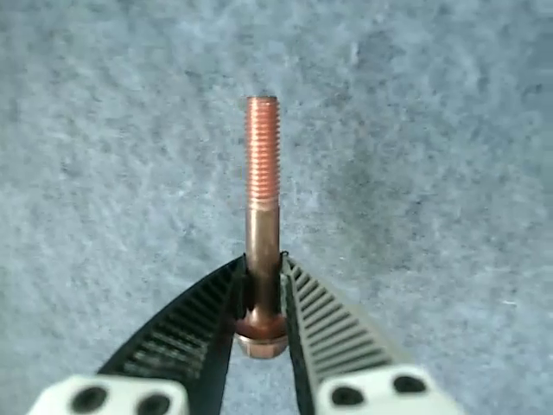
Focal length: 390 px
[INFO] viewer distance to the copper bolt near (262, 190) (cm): 11
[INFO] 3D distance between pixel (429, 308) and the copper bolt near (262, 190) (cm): 8
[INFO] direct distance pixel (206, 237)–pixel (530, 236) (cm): 11
